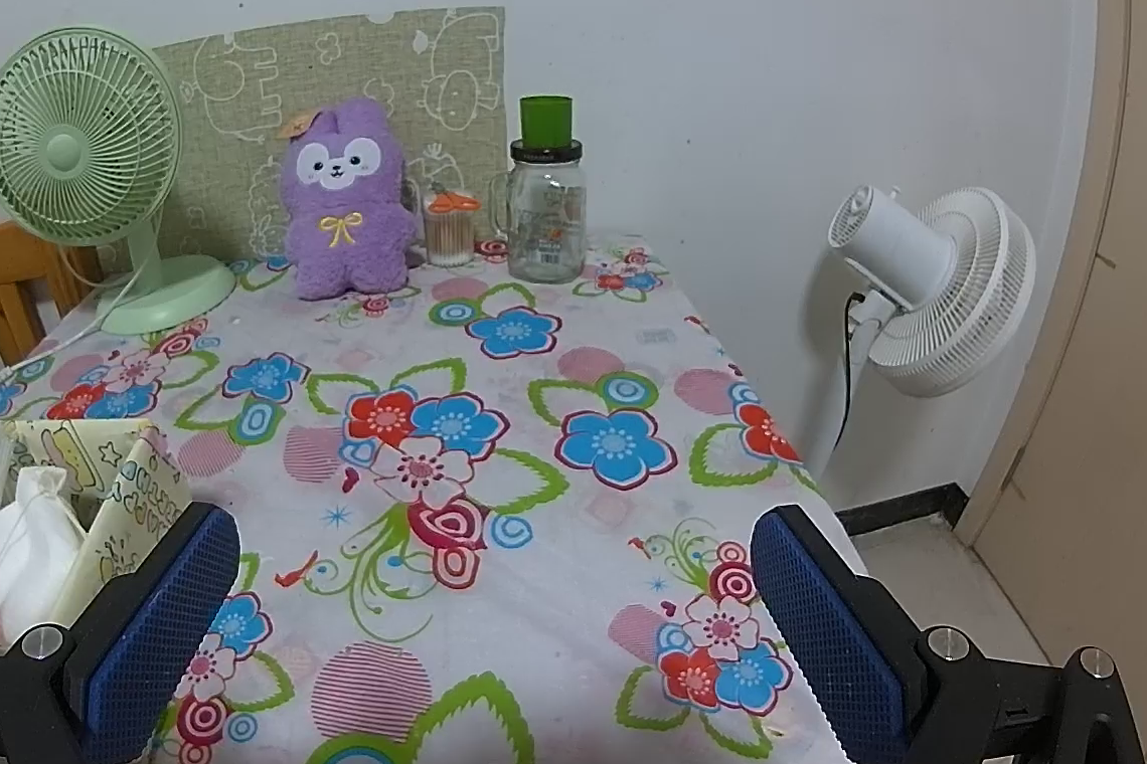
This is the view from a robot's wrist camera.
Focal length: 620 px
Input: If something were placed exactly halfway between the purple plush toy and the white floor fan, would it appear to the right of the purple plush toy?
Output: yes
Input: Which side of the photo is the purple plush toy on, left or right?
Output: left
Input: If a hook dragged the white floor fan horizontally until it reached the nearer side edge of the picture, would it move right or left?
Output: right
